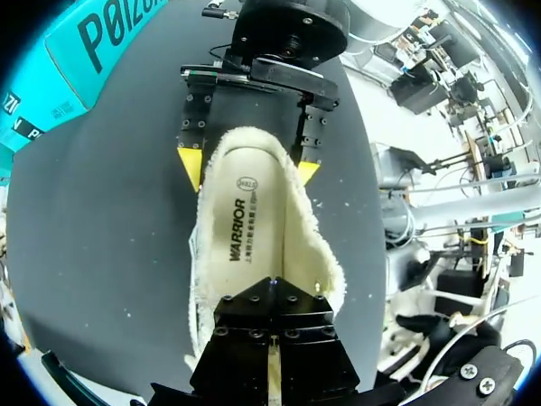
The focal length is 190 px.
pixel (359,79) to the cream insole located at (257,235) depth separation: 125.6 centimeters
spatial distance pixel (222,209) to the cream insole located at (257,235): 3.6 centimeters
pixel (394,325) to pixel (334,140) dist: 165.2 centimeters
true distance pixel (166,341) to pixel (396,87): 232.0 centimeters
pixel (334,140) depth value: 23.0 centimeters
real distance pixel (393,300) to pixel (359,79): 197.6 centimeters
